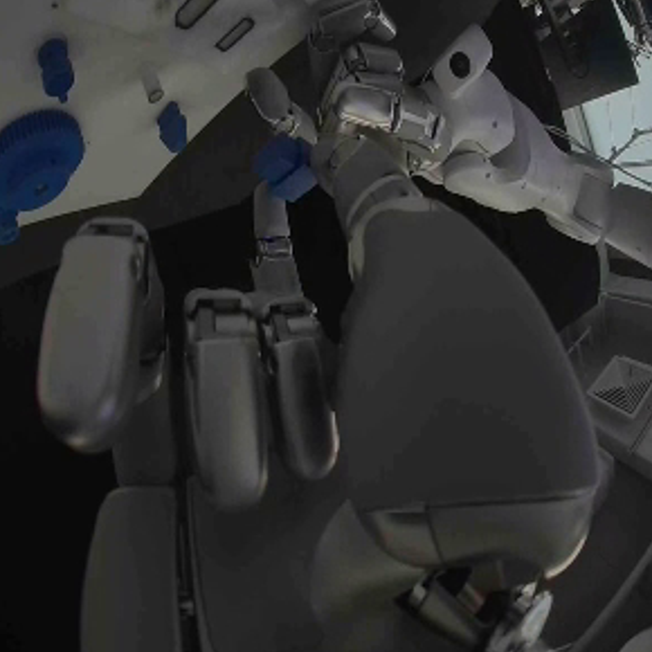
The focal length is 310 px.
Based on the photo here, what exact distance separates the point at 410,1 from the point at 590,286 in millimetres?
1565

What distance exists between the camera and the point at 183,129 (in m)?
0.175

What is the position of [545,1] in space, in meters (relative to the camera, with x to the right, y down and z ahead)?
(1.024, -1.163, 0.806)

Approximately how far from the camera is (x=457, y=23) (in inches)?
11.95

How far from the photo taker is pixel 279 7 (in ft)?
0.435

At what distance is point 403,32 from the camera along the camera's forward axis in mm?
263

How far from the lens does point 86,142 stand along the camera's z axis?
139 mm

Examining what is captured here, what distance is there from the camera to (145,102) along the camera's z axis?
0.483 ft

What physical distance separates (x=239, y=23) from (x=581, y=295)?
169.5cm

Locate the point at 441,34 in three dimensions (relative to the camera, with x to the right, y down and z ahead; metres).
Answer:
(0.164, -0.325, 0.319)

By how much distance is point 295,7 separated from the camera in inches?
5.60

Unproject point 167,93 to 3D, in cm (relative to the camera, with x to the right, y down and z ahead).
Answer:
(-10.6, -11.6, 15.5)

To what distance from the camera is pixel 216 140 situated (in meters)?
0.282

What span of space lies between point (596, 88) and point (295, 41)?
1597 millimetres

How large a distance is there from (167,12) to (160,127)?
0.308 ft

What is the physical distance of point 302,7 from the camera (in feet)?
0.479
